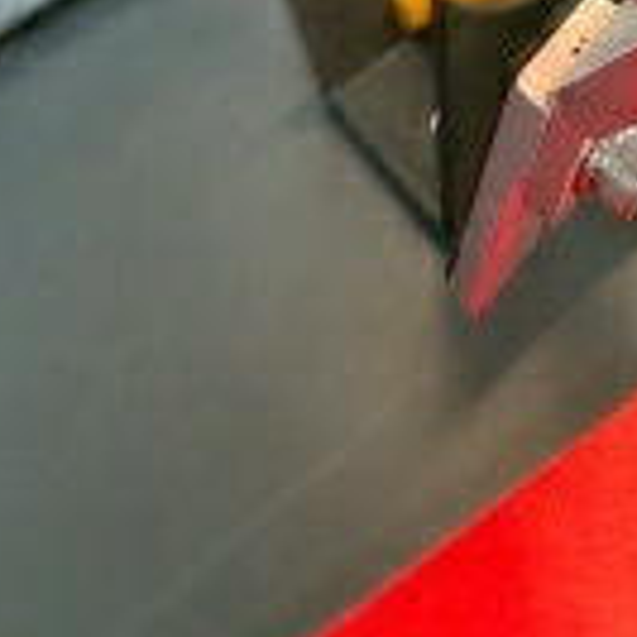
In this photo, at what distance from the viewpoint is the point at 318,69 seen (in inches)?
11.41

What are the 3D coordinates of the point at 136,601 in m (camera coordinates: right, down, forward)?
(-0.050, 0.058, 0.209)

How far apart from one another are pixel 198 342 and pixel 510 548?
130 mm

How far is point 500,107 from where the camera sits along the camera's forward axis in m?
0.23

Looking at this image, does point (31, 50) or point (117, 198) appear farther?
point (31, 50)

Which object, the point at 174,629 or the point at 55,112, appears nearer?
the point at 174,629

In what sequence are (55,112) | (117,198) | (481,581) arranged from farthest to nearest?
(55,112)
(117,198)
(481,581)

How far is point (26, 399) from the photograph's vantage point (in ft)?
0.82

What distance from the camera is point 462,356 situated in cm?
23.2

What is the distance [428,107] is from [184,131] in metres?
0.10

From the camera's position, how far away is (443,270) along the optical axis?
0.818 feet

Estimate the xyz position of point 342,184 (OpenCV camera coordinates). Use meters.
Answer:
(0.009, -0.037, 0.276)

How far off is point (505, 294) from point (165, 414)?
0.363 ft

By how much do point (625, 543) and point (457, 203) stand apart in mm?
110

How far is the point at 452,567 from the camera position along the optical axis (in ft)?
0.48

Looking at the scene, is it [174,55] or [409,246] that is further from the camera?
[174,55]

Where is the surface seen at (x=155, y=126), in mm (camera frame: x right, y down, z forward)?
(-69, -61, 311)

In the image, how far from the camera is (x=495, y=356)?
0.755 ft

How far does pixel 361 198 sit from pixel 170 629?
129mm

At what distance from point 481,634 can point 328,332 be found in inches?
4.45

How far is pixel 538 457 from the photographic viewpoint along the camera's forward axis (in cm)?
21.2

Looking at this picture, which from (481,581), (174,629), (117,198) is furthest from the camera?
(117,198)

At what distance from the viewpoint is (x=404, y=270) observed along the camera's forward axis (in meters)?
0.25
